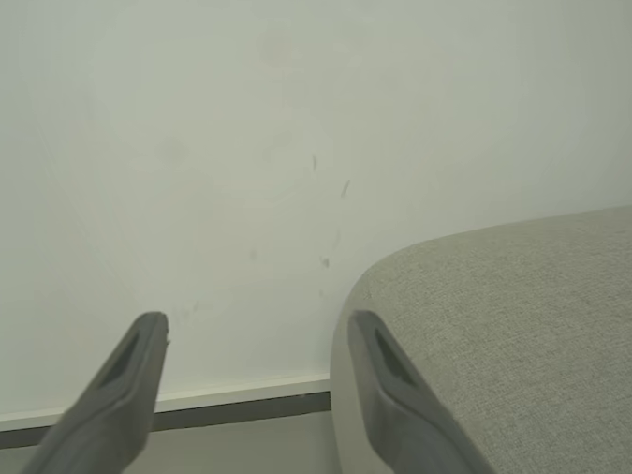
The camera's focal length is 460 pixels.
What's farther from the viewpoint: point (472, 226) or point (430, 38)? Return JSON.
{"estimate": "point (472, 226)"}
distance camera the seat seen at (609, 362)
(in inches) Return JSON.
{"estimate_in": 9.6}
Compare the depth of point (225, 44) and point (367, 360). Which is farther? Return JSON.
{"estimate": "point (225, 44)"}
Guess how far point (582, 219) is from the lens. (in inches) Return JSON.
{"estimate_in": 16.3}
